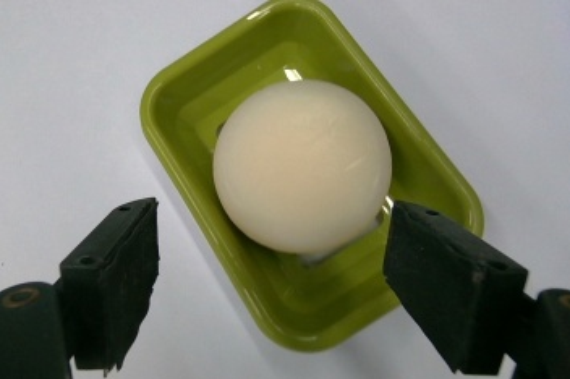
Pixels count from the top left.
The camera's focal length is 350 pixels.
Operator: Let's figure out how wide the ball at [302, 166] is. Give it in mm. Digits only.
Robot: 65
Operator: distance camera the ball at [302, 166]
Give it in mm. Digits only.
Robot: 124
